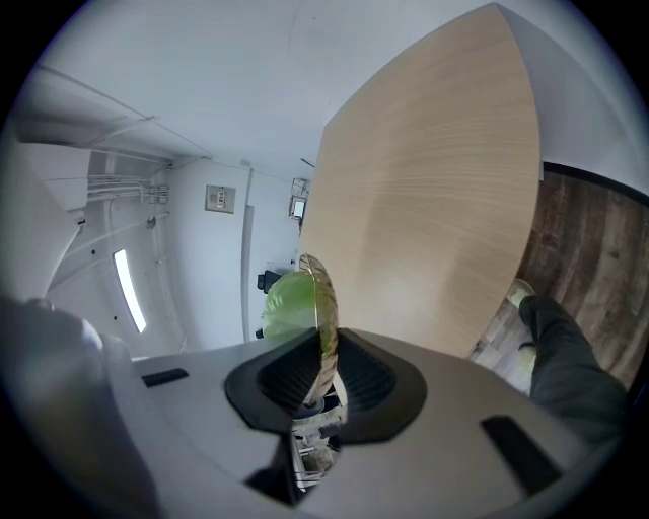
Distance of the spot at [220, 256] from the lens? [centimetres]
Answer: 268.9
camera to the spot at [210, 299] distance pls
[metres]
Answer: 2.906
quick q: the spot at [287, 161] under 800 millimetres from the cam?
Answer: No.
